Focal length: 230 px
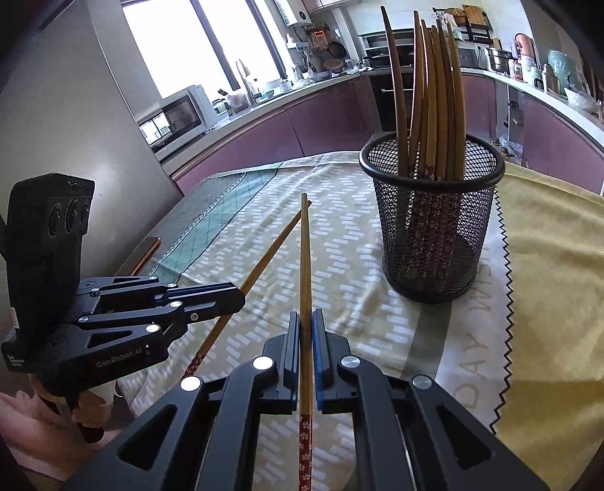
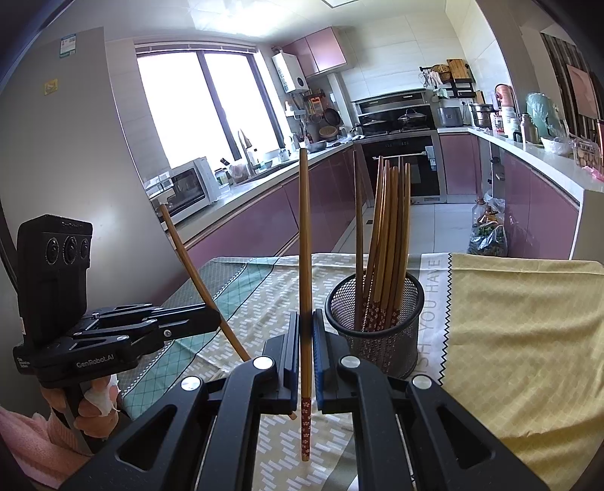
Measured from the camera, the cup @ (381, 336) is 157mm away.
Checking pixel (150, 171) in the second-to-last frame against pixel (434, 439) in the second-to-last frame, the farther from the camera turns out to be pixel (150, 171) in the second-to-last frame.
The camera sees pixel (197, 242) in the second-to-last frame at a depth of 318mm.
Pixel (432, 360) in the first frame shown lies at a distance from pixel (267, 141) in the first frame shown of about 1072mm.
